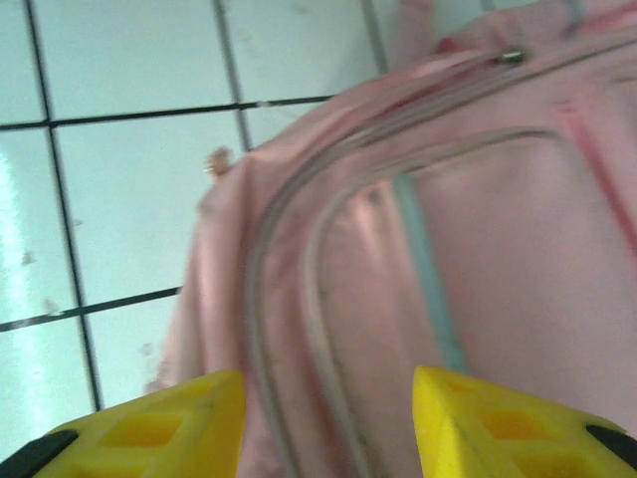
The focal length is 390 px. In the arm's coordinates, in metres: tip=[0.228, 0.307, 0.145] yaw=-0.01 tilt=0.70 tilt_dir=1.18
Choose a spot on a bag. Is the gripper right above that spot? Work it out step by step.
Bag: at (441, 218)
Going straight down, the gripper lands at: (275, 358)
Offset right in the picture ≈ 0.068 m
Offset up in the picture ≈ 0.057 m
Picture right, in the arm's axes = (cos(yaw), sin(yaw)) = (cos(-0.01), sin(-0.01)) = (1.000, -0.010)
Picture up, in the arm's axes = (-sin(yaw), cos(yaw)) = (0.010, 1.000)
Move = offset right × picture right + offset up × picture up = 0.068 × (1.000, -0.010) + 0.057 × (0.010, 1.000) = (0.069, 0.056) m
Goal = tip + move = (0.228, 0.307) + (0.069, 0.056) = (0.297, 0.363) m
Length of the move = √(0.069² + 0.056²) = 0.089 m
Lined up (within 0.02 m)? 0.089 ≥ 0.02, so no
